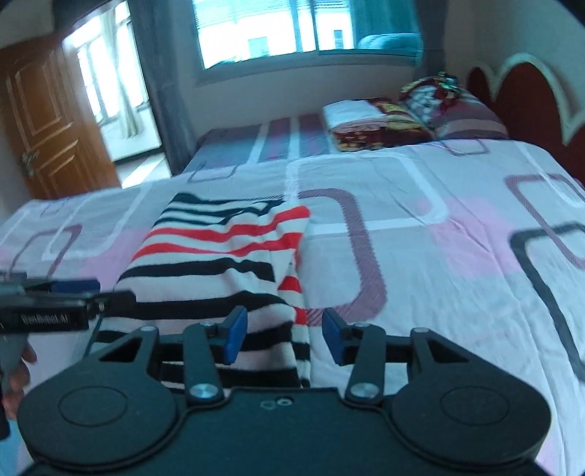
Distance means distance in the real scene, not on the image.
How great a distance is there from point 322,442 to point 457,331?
24.9cm

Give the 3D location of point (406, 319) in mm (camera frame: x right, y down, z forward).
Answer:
(119, 71, 252)

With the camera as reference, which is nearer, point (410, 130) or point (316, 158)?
point (316, 158)

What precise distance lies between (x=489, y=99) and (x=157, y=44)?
2272mm

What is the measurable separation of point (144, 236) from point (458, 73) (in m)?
2.22

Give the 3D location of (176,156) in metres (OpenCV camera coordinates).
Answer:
(-0.842, -0.700, 1.829)

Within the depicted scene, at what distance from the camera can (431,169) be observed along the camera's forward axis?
0.46 m

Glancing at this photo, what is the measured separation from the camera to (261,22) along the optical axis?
1564mm

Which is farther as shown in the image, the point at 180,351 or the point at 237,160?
the point at 237,160

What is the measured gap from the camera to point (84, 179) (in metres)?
1.78

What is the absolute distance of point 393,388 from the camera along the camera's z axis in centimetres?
17.4

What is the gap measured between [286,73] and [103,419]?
6.623 feet

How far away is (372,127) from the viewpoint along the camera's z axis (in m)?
1.18

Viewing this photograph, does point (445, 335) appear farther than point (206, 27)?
No

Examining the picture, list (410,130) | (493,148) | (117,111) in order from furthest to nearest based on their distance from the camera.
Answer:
(117,111), (410,130), (493,148)

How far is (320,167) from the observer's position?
51.5 cm

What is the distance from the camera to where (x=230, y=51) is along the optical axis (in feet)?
5.50

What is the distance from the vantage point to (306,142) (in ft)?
4.61

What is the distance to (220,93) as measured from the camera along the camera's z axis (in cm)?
167.7

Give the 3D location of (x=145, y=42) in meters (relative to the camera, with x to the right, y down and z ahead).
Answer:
(-0.970, -1.407, 1.243)

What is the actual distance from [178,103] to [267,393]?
6.786 feet

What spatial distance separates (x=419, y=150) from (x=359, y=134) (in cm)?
76.3

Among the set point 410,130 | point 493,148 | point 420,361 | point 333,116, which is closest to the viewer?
point 420,361
